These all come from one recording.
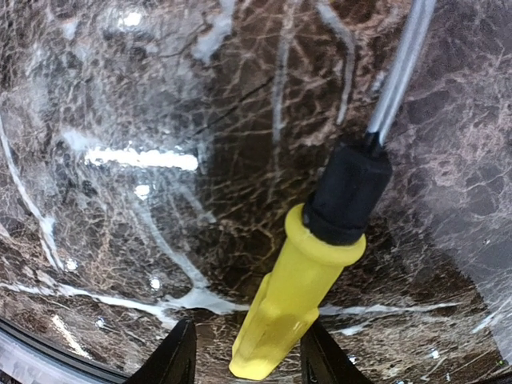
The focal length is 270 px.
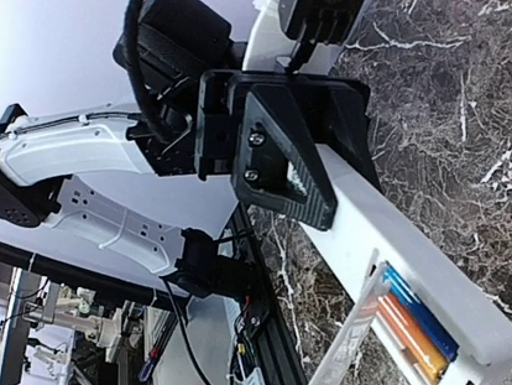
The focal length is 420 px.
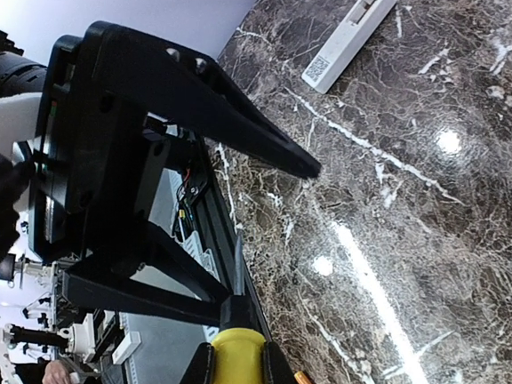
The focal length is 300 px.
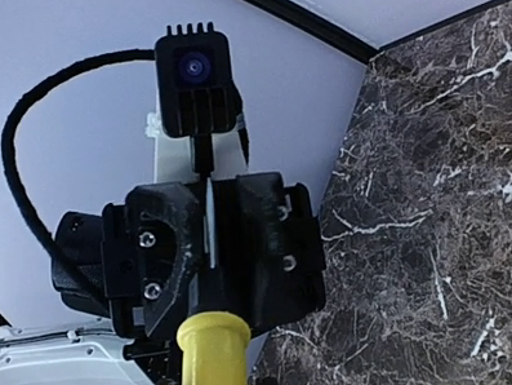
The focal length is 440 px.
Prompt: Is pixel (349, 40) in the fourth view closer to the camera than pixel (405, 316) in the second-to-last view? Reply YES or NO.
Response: NO.

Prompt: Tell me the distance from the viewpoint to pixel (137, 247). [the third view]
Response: Approximately 5.6 inches.

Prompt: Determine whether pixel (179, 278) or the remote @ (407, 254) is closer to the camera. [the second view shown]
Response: The remote @ (407, 254).

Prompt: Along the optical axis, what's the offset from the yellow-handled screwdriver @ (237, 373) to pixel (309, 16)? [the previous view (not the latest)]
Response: Approximately 12.6 inches.

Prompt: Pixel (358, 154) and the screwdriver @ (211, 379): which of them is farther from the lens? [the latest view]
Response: Pixel (358, 154).

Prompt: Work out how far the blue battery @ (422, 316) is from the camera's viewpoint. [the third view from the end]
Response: Approximately 4.8 inches.

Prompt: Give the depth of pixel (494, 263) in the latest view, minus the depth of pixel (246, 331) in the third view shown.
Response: 11.2 inches.

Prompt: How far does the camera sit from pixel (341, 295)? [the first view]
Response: Approximately 3.3 inches.

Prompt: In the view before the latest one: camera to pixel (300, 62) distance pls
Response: Approximately 15.3 inches.

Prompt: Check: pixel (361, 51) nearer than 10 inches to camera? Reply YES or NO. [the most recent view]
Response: NO.

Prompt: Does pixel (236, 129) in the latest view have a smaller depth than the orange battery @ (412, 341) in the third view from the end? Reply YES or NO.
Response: NO.

